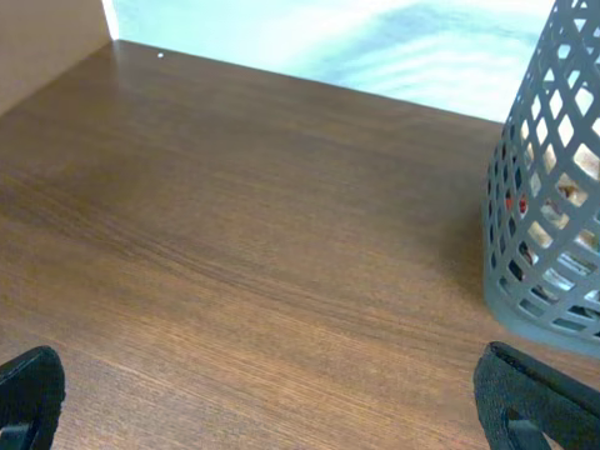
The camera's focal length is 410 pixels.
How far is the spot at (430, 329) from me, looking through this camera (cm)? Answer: 37.7
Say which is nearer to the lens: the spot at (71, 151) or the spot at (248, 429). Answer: spot at (248, 429)
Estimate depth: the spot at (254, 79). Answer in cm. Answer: 65.7
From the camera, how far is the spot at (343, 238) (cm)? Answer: 44.2
